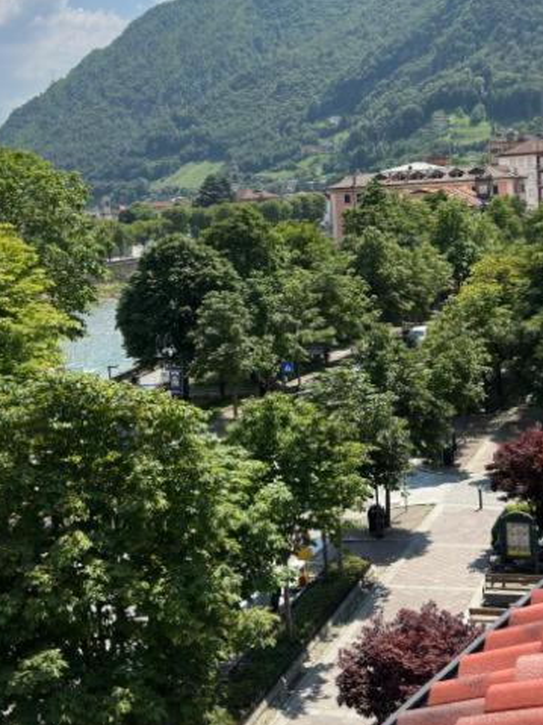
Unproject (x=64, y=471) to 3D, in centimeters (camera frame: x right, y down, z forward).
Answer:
(-287, 150, 1429)

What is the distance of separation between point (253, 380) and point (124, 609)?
39.5 m

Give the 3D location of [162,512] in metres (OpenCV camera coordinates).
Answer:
(-1.52, 2.12, 14.44)

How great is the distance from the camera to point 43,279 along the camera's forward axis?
29.7 meters

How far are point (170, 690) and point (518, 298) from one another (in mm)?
33742

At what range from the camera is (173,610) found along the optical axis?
44.7ft

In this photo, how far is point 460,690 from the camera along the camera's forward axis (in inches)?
221

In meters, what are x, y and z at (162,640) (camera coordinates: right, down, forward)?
(-1.48, 3.85, 14.20)

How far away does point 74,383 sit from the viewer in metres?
14.4

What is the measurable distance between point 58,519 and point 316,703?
824 cm

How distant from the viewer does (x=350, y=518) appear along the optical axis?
106ft

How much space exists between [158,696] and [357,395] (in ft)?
46.3

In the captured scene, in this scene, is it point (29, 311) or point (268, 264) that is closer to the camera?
point (29, 311)

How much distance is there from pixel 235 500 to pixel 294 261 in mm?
59298

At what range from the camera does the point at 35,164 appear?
43705 millimetres

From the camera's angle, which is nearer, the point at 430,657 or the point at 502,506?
the point at 430,657

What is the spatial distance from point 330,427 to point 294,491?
5.76ft

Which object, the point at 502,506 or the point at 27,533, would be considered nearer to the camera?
the point at 27,533

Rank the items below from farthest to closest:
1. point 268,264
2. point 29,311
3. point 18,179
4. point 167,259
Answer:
point 268,264, point 167,259, point 18,179, point 29,311

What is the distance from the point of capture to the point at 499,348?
1625 inches

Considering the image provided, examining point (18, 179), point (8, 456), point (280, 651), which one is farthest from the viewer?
point (18, 179)

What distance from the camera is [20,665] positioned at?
13.3 m

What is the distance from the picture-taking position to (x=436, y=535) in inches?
1164
